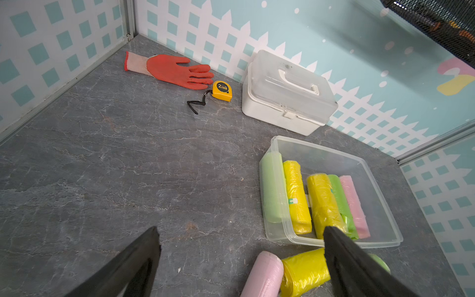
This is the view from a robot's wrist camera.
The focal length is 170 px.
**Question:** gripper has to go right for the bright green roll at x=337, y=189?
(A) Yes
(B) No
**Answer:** A

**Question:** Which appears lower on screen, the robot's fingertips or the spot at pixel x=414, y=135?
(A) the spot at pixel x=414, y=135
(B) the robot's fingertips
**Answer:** B

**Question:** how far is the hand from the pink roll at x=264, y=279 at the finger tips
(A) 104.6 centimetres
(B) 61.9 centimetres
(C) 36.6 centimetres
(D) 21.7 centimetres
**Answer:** D

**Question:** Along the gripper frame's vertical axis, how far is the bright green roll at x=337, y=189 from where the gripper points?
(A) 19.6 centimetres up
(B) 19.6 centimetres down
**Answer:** B

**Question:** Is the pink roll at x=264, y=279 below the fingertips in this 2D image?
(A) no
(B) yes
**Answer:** B

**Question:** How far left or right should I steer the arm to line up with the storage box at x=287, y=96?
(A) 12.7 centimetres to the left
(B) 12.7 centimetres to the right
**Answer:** B

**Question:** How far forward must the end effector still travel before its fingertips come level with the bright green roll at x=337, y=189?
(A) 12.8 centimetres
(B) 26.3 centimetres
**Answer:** B

